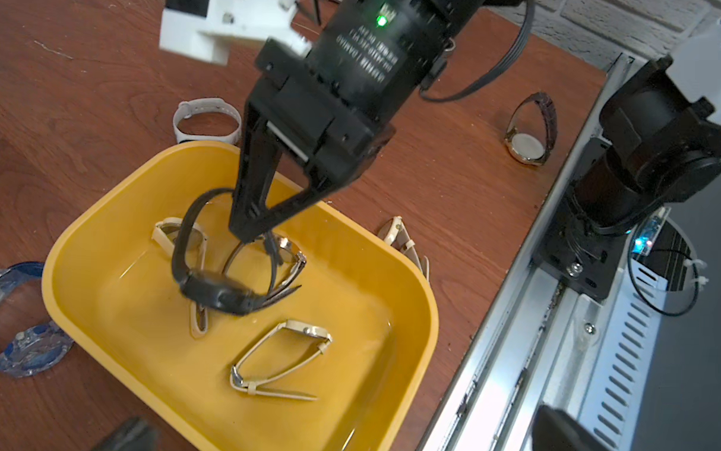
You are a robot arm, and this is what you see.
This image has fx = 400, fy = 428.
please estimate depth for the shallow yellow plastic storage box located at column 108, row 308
29.8 centimetres
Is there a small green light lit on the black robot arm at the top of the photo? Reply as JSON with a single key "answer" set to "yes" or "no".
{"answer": "yes"}
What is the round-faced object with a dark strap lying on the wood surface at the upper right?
It is a wristwatch with a round metal case.
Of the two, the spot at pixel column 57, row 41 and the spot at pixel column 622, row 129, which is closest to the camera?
the spot at pixel column 622, row 129
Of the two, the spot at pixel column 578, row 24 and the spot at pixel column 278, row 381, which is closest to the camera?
the spot at pixel column 278, row 381
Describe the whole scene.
A black robot arm reaches over a shallow yellow plastic bin on a reddish-brown wooden surface, with a dark watch at its gripper. Several light-strapped watches and other wristwatches lie in the bin and around it. On the right, another black robotic part is mounted by a metal rail, near cables and a white slotted strip.
